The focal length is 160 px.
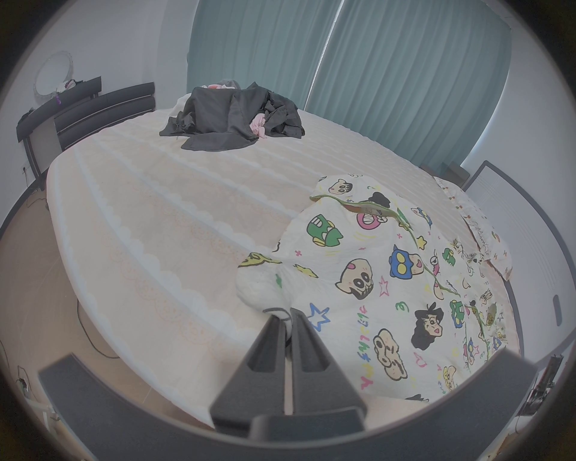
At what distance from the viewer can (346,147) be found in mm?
552

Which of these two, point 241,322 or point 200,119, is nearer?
point 241,322

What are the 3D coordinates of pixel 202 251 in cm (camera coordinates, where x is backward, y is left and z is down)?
(-14.1, 8.3, 2.1)

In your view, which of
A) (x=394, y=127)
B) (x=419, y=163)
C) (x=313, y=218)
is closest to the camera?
(x=313, y=218)

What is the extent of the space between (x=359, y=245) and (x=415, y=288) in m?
0.088

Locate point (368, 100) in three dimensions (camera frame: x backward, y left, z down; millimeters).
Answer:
(-1007, -709, -1134)

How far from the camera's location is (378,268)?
0.148 meters

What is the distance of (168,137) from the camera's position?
0.936 feet

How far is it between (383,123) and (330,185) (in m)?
1.439

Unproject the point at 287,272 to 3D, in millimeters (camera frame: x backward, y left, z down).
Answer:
(-123, 0, 34)

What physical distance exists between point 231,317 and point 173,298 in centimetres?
5.2

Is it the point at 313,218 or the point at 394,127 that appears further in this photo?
the point at 394,127

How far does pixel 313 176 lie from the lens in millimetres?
298

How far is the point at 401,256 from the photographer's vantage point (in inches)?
6.27

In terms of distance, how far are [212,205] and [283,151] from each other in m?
0.252

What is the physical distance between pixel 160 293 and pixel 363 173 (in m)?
0.489

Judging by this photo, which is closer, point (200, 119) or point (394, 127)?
point (200, 119)

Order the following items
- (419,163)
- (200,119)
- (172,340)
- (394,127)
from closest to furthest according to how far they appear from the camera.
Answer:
(172,340) < (200,119) < (394,127) < (419,163)

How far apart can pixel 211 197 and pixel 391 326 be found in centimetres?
25.8

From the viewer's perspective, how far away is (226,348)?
0.313 ft

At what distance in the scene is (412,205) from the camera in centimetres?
24.3

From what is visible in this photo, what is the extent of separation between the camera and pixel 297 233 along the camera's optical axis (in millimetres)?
173

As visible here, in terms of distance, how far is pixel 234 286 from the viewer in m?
0.129
